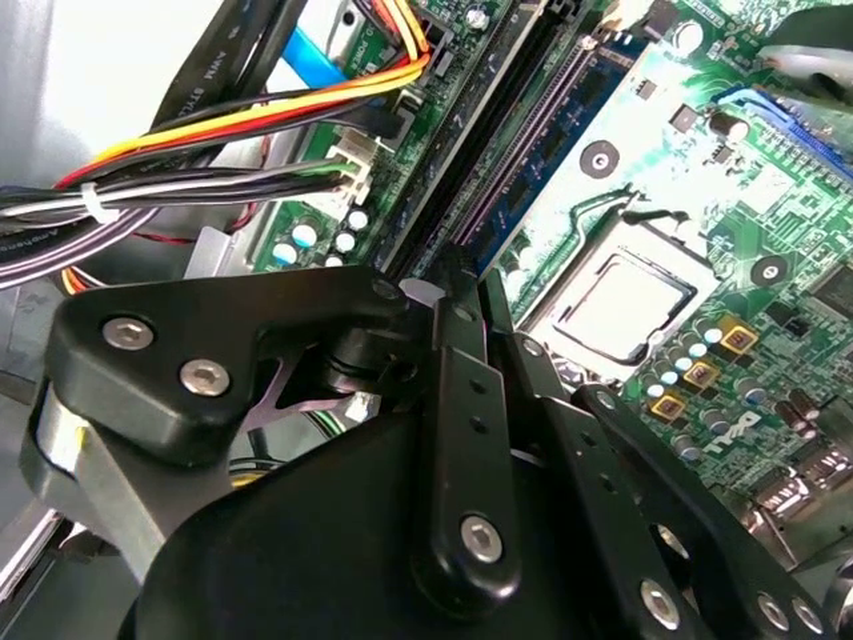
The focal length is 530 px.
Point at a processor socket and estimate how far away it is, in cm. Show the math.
Pixel: (635, 283)
Edges: (577, 363), (669, 239)
Apparent span = sqrt((669 - 577)^2 + (363 - 239)^2) = 154 px
True span ≈ 5.4 cm
Distance = focal length * true span / apparent span = 530 * 5.4 / 154 = 18.6 cm
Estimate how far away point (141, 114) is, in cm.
17.2
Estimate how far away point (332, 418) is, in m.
0.212
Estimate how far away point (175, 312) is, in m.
0.080
